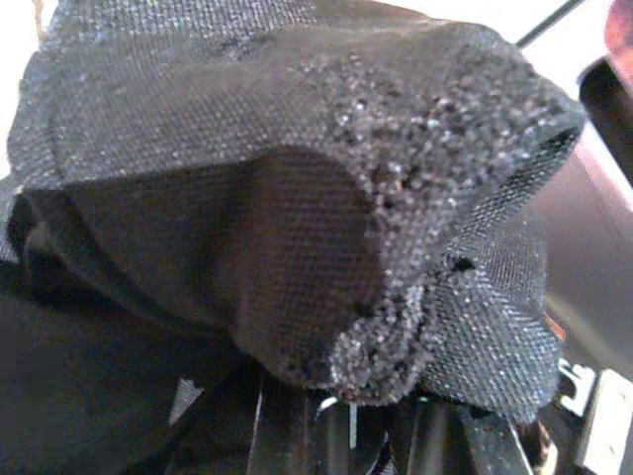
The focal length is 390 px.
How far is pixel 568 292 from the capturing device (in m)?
0.239

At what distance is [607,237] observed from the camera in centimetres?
22.4
